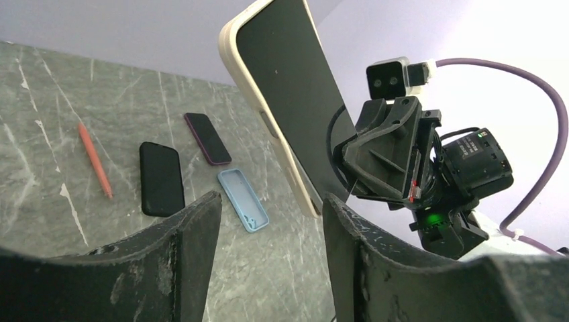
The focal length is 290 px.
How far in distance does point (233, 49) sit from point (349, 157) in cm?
11.7

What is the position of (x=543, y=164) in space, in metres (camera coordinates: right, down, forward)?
(0.579, 0.003, 0.637)

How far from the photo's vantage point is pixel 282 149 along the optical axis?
0.571ft

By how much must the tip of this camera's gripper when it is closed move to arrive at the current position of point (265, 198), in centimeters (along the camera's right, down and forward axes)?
(-4.0, 7.1, 58.0)

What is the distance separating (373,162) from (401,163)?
3.4cm

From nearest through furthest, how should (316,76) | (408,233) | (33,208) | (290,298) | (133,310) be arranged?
(133,310), (316,76), (33,208), (290,298), (408,233)

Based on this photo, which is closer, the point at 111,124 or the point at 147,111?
the point at 111,124

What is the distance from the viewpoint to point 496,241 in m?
0.36

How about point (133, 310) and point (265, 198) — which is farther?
point (265, 198)

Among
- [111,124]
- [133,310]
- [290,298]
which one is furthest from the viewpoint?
[290,298]

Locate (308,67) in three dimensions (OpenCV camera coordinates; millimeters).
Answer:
(16, -62, 188)

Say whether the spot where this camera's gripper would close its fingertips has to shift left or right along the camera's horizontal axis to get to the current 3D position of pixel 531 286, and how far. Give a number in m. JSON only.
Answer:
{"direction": "right", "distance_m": 0.034}

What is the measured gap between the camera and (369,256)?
0.07 m

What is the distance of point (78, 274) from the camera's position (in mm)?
46

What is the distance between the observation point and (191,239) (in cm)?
10.1

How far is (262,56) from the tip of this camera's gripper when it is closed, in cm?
7.3

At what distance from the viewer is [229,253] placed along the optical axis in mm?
557

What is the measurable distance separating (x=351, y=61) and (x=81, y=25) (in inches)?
25.55

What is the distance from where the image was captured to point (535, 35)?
0.63 m

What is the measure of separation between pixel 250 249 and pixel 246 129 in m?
0.37

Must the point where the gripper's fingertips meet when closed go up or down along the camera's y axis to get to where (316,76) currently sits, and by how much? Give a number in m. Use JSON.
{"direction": "up", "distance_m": 0.076}

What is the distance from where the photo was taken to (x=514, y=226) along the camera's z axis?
26.84 inches

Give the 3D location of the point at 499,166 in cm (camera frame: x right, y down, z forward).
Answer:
(22.2, 0.4, 29.5)

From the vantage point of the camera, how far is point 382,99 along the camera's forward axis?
0.29 metres

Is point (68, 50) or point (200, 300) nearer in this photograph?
point (200, 300)

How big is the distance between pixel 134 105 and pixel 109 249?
0.59 metres

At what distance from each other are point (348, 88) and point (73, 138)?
67.9 cm
